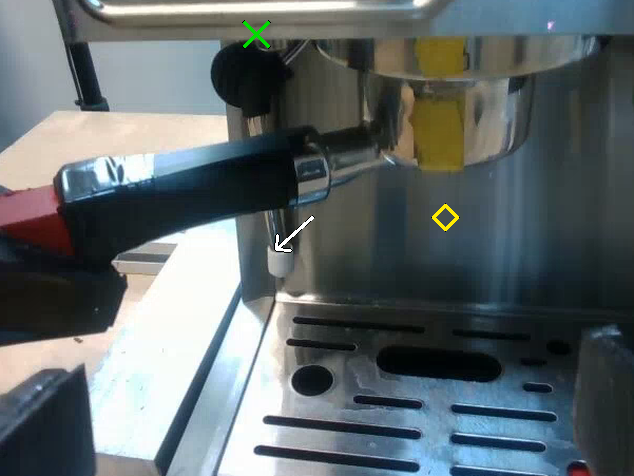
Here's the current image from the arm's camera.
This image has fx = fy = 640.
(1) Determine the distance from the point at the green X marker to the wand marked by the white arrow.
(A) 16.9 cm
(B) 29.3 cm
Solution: A
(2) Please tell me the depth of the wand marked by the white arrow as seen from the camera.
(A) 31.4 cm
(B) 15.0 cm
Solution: A
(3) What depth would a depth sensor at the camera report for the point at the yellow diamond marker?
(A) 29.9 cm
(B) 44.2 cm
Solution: A
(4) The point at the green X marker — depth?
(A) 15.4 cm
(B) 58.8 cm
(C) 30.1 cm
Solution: A
